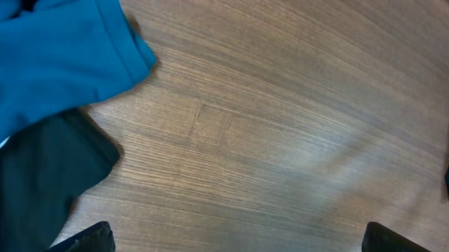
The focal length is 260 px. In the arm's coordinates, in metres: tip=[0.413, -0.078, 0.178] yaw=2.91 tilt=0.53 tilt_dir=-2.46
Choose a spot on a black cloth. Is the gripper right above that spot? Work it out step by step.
Black cloth: at (57, 157)
Spot straight below the gripper: (178, 168)
Offset right in the picture ≈ -0.105 m
Offset up in the picture ≈ 0.015 m
Picture right, in the arm's axes = (cos(yaw), sin(yaw)) = (cos(2.91), sin(2.91)) = (-0.973, 0.230)
Picture up, in the arm's axes = (-sin(yaw), cos(yaw)) = (-0.230, -0.973)
Move = offset right · picture right + offset up · picture up = -0.105 · (-0.973, 0.230) + 0.015 · (-0.230, -0.973) = (0.099, -0.039) m
New position = tip + move = (0.413, -0.078) + (0.099, -0.039) = (0.512, -0.117) m
Distance to move = √(0.099² + (-0.039)²) = 0.106 m
Lined up (within 0.02 m)? 0.106 ≥ 0.02, so no
